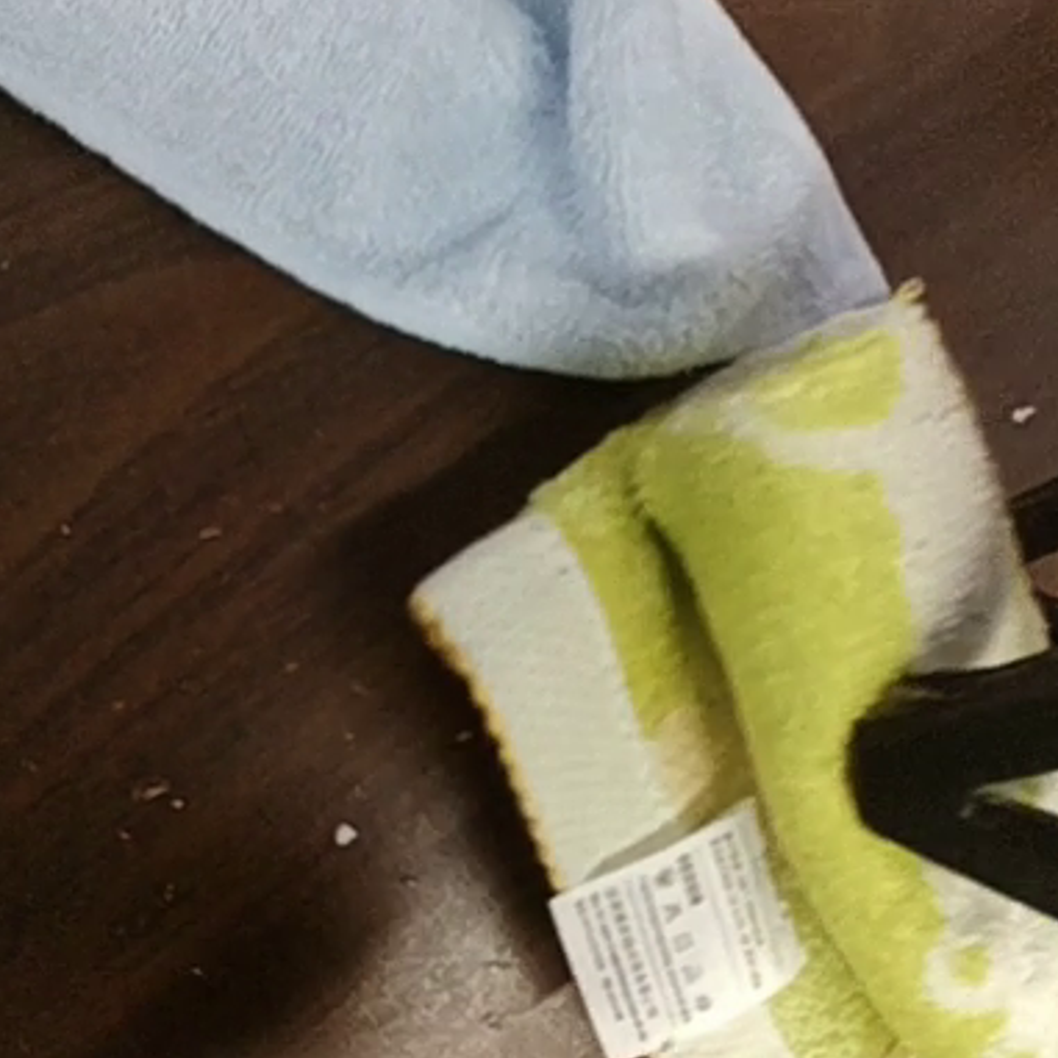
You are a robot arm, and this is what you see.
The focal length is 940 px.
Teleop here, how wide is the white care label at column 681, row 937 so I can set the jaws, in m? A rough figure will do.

around 0.03 m

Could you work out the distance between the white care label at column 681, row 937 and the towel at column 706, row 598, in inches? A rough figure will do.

around 2 in

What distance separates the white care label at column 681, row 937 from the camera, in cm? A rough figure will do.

around 12 cm

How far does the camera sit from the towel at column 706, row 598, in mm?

around 117 mm

